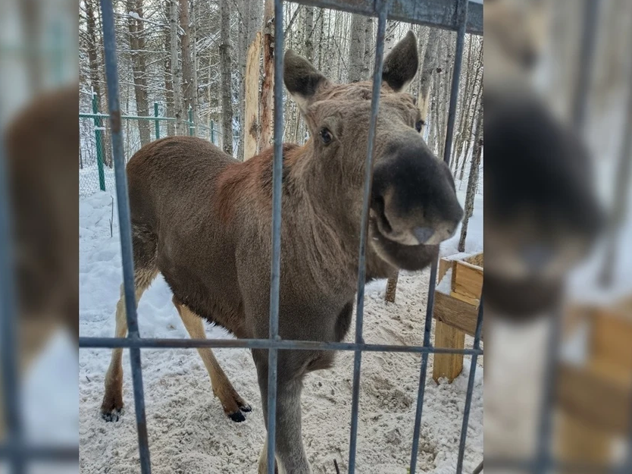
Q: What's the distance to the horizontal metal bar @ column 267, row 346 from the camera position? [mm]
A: 986
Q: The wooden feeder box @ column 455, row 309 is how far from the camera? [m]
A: 2.224
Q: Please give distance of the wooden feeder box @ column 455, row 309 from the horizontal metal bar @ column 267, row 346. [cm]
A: 148.6
